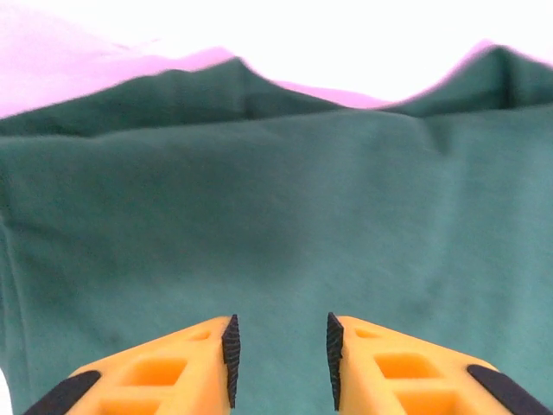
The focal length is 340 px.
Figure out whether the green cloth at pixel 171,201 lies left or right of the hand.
Left.

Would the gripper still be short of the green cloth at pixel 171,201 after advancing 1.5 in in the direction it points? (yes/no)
Yes.

